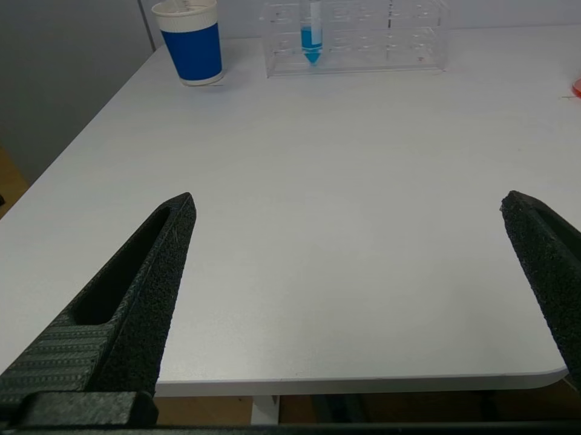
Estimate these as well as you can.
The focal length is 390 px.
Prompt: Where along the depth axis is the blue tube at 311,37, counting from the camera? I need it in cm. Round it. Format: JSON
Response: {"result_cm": 52}

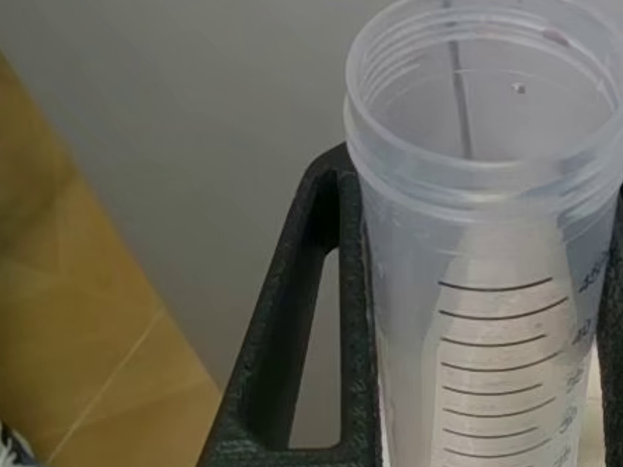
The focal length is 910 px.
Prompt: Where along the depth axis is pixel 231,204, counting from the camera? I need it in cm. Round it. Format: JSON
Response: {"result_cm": 75}

